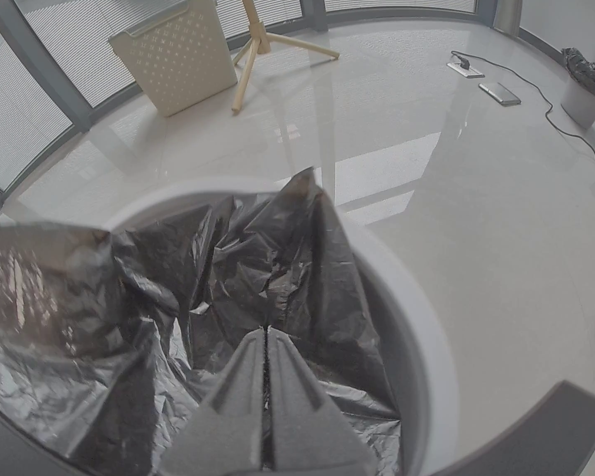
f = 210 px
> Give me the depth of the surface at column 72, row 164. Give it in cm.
It's 66.6 centimeters away.
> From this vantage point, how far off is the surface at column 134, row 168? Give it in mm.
About 526 millimeters from the camera.
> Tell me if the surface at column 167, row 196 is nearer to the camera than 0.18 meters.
Yes.
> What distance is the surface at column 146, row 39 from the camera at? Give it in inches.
Close to 14.8 inches.
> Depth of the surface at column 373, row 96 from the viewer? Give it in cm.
Somewhere near 50.9 centimeters.
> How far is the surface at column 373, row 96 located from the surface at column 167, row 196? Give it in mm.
Roughly 610 millimeters.
